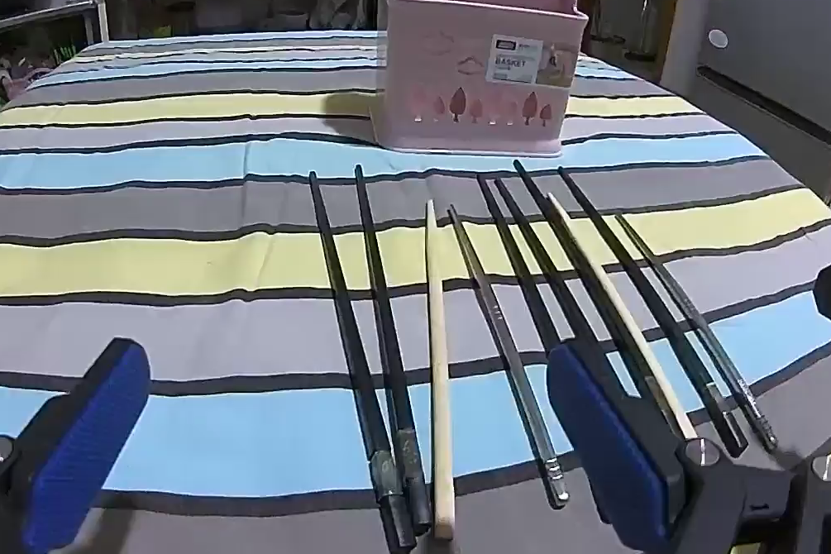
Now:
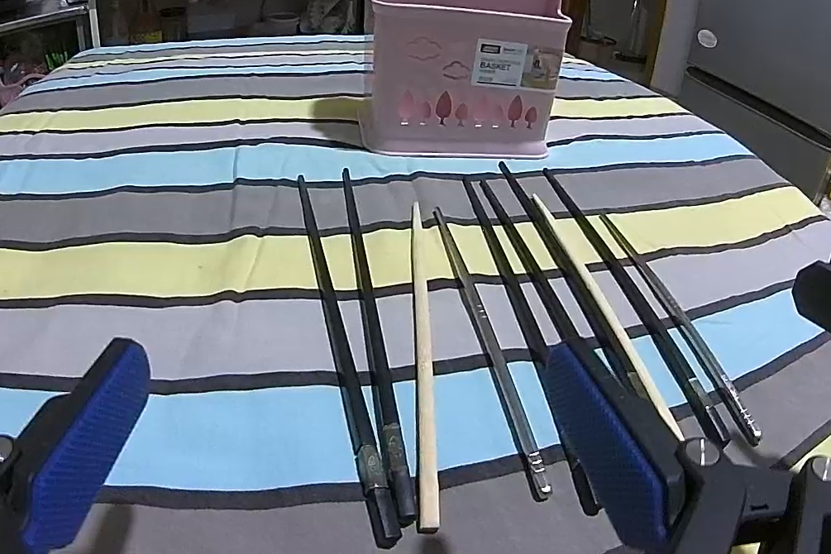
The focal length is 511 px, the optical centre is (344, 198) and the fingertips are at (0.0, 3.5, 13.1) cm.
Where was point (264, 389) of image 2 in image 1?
[274, 392]
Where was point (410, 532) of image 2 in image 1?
[424, 541]
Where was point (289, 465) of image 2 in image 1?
[298, 470]
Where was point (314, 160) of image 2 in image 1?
[326, 157]
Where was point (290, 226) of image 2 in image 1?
[301, 224]
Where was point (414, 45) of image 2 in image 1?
[428, 39]
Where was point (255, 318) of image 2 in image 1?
[266, 318]
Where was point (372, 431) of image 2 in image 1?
[386, 435]
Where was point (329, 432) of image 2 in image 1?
[340, 437]
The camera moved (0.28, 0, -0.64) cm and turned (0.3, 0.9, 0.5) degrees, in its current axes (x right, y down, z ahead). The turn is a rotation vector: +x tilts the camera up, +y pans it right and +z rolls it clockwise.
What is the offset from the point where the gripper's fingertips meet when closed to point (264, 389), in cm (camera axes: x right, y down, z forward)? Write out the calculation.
In image 1: (274, 392)
Lens distortion: small
With the camera's turn undone = (274, 392) rotated by (-0.3, -0.9, -0.5) degrees = (267, 396)
Parallax in y = 396 − 389 = 7 px, too small to triangulate
Depth ≈ 18.9 cm
Right of the camera ≈ -3.2 cm
Down from the camera ≈ 7.5 cm
From the fingertips = (right, down, depth) − fingertips = (-3.2, 7.5, 18.9) − (0.0, 3.5, 13.1) = (-3.2, 4.0, 5.8) cm
Between the fingers? no
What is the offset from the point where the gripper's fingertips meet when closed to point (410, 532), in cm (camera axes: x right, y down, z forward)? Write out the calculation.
In image 1: (424, 541)
Lens distortion: too large to triangulate
Depth ≈ 14.0 cm
Right of the camera ≈ 2.1 cm
Down from the camera ≈ 10.9 cm
From the fingertips = (right, down, depth) − fingertips = (2.1, 10.9, 14.0) − (0.0, 3.5, 13.1) = (2.1, 7.4, 0.9) cm
Between the fingers? no
